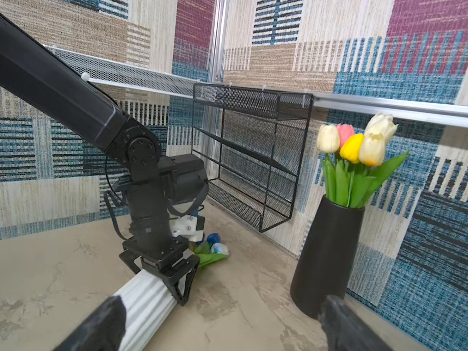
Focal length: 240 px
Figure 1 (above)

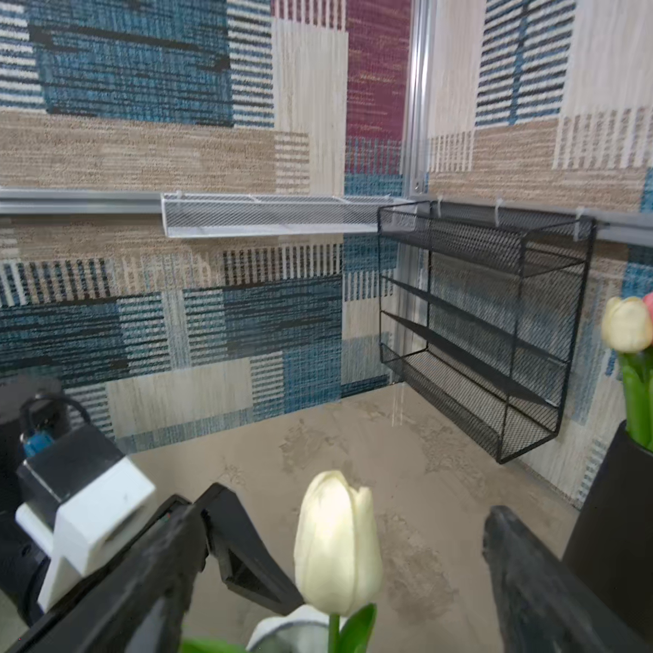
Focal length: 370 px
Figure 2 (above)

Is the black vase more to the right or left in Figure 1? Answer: right
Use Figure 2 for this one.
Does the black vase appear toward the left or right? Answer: right
